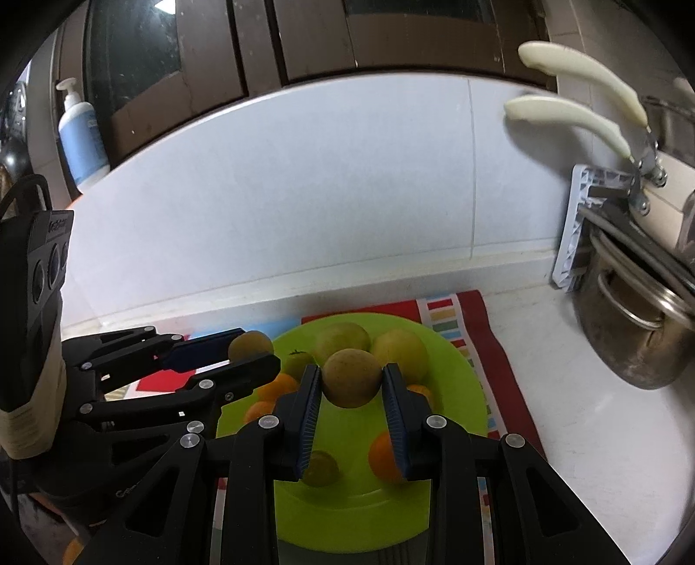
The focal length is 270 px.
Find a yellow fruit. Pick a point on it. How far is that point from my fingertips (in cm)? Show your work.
Where the fingertips would meet: at (353, 372), depth ≈ 12.9 cm
Yellow fruit: at (399, 346), depth ≈ 20.1 cm
Forward = object depth - fingertip depth = 20.1 - 12.9 = 7.2 cm
Right of the fingertips ≈ 3.6 cm
Down from the fingertips ≈ 0.0 cm
Straight-line distance = √(forward² + right² + down²) = √(7.2² + 3.6² + 0.0²) = 8.0 cm
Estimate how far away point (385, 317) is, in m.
0.27
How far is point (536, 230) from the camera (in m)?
0.26
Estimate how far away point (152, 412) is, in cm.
7.8
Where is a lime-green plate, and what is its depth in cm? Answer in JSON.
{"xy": [355, 514], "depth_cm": 13.5}
